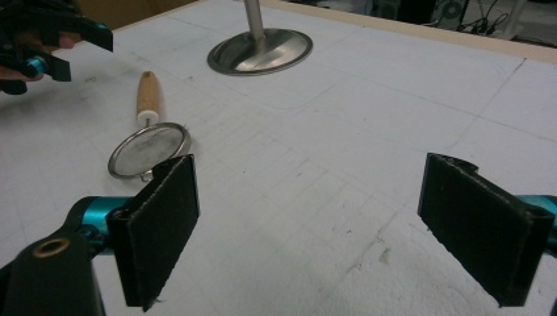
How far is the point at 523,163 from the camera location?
20.2cm

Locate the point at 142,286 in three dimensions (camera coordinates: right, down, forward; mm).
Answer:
(-31, 30, 65)

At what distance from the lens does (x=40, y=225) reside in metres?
0.215

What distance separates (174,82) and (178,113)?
0.078 meters

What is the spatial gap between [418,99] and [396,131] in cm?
5.5

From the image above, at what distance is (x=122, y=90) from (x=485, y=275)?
0.402 meters

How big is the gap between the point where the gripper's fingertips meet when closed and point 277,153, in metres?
0.130

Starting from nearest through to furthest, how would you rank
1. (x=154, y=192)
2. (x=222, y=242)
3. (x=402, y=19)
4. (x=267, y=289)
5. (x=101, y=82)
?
(x=154, y=192) < (x=267, y=289) < (x=222, y=242) < (x=101, y=82) < (x=402, y=19)

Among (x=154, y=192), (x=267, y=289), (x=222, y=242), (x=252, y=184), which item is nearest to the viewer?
(x=154, y=192)

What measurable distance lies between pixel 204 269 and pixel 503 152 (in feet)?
0.752

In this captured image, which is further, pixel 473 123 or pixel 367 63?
pixel 367 63

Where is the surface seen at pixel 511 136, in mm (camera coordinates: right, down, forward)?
(184, -17, 223)

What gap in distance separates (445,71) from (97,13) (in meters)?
1.866

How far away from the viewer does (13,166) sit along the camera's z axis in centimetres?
27.4

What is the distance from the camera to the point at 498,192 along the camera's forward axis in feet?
0.228

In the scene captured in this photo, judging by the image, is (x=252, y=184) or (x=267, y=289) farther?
(x=252, y=184)

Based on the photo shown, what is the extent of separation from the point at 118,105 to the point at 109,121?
0.105 feet

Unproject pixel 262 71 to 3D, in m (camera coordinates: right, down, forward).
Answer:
(-0.019, -0.104, 0.347)

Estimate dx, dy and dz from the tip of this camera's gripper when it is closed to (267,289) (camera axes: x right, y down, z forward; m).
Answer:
(-0.015, 0.068, 0.049)

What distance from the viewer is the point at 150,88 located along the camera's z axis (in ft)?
1.054

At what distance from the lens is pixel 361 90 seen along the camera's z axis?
0.296 metres

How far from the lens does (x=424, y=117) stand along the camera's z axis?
0.824 feet

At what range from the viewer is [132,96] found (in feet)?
1.143

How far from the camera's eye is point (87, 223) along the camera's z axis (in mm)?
69

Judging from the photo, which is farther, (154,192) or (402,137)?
(402,137)

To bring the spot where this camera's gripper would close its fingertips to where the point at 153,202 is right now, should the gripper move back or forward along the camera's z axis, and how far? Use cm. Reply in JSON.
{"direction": "back", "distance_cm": 4.1}

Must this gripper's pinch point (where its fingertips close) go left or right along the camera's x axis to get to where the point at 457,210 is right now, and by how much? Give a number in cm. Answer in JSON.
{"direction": "right", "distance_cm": 4.3}
